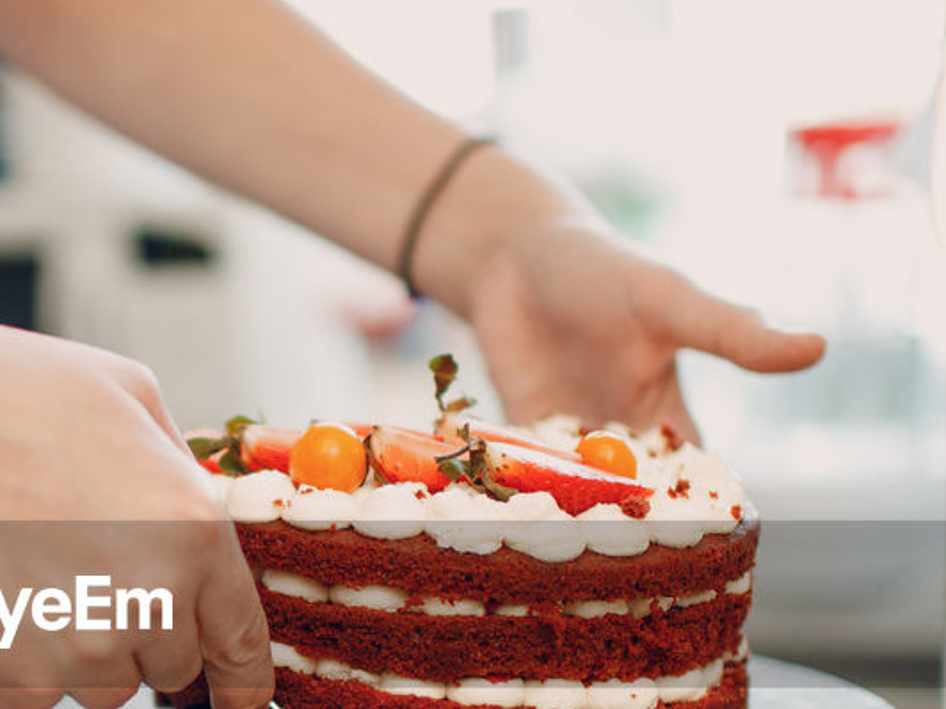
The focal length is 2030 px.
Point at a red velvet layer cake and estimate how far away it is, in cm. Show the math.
Location: (498, 590)
Edge pixels: (239, 541), (740, 637)
Size in the image = sqrt((740 - 239)^2 + (637 - 541)^2) = 510 px
Real size ≈ 16.4 cm
Depth = focal length * real size / size in the image = 2030 * 16.4 / 510 = 65.3 cm
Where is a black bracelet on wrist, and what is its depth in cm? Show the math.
Location: (429, 207)
Edge pixels: (397, 274), (470, 135)
Size in the image = sqrt((470 - 397)^2 + (274 - 135)^2) = 157 px
Real size ≈ 5.8 cm
Depth = focal length * real size / size in the image = 2030 * 5.8 / 157 = 75.0 cm
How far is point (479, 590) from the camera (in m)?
0.650
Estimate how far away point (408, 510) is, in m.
0.650
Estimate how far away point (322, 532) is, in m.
0.666
